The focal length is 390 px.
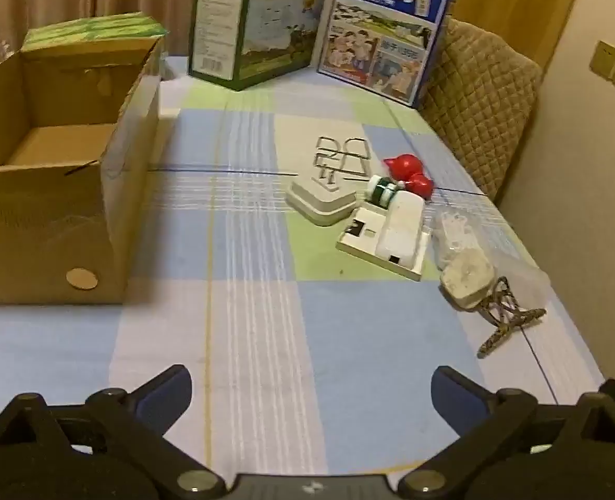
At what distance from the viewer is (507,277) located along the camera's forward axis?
0.363m

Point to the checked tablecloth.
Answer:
(245,317)

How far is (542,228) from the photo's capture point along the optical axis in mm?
971

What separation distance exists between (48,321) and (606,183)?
107.5 centimetres

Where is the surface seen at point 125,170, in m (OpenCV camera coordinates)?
(-0.146, -0.065, 0.285)

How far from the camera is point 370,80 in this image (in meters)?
0.752

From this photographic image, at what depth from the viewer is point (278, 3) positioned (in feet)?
1.958

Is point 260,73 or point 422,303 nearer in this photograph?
point 422,303

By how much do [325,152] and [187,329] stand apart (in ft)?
1.084

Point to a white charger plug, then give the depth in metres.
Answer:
(320,199), 0.403 metres

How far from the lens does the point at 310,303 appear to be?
0.330 meters

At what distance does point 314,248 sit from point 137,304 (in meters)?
0.175

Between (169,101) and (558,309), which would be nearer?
(558,309)

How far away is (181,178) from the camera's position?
0.447 meters

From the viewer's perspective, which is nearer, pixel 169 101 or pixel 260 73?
pixel 169 101

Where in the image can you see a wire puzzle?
(344, 155)

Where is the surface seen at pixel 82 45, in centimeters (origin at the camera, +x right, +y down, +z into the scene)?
(-29.7, -27.7, 40.1)

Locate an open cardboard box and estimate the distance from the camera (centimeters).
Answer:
(26, 188), 19.6 centimeters

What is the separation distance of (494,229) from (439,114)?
514 millimetres

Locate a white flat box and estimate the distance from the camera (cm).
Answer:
[389,240], 38.1 cm

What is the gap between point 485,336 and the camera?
321 mm

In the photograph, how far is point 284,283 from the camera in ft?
1.126
